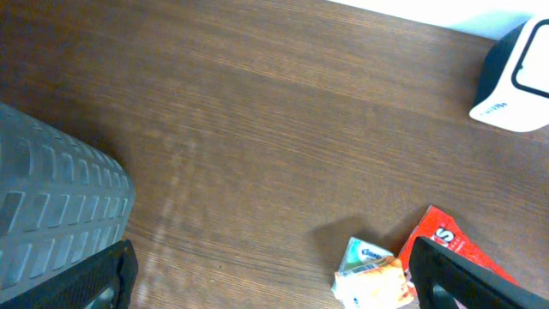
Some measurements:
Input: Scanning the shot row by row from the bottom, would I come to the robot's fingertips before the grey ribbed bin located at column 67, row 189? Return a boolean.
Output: True.
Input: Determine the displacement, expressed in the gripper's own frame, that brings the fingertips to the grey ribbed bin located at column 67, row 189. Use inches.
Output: It's 7 inches left, 2 inches down and 5 inches forward.
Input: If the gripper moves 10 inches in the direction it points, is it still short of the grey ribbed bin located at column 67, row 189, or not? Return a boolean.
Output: False
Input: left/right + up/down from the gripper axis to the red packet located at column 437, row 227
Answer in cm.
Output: In gripper coordinates, pointing the fingers straight at the red packet located at column 437, row 227 calls for a shift of 22 centimeters right and 17 centimeters down.
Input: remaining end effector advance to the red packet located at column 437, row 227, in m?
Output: 0.22 meters more.
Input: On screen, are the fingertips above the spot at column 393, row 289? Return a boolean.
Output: True.
